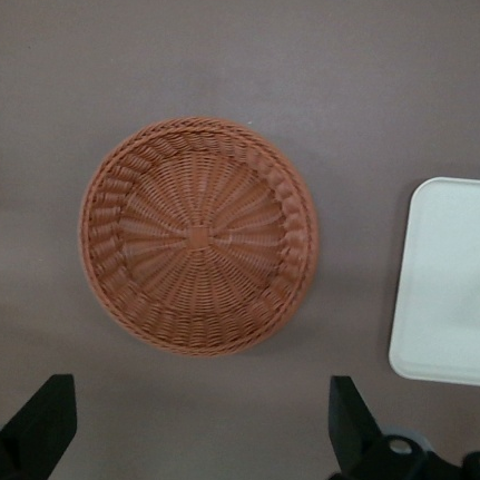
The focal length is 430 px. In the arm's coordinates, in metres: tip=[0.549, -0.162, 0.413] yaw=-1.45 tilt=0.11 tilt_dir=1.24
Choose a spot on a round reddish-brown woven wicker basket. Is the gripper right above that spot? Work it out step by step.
Round reddish-brown woven wicker basket: at (198, 234)
Where the gripper would land: (256, 246)
Error right in the picture ≈ -0.076 m
Error up in the picture ≈ 0.016 m
Picture right, in the arm's axes = (cos(yaw), sin(yaw)) = (cos(-1.45), sin(-1.45)) = (0.121, -0.993)
Picture up, in the arm's axes = (-sin(yaw), cos(yaw)) = (0.993, 0.121)
Move = error right × picture right + error up × picture up = -0.076 × (0.121, -0.993) + 0.016 × (0.993, 0.121) = (0.007, 0.077) m
New position = tip + move = (0.549, -0.162) + (0.007, 0.077) = (0.556, -0.085) m
Distance to move = √(0.007² + 0.077²) = 0.077 m
Lined up (within 0.02 m)? 0.077 ≥ 0.02, so no
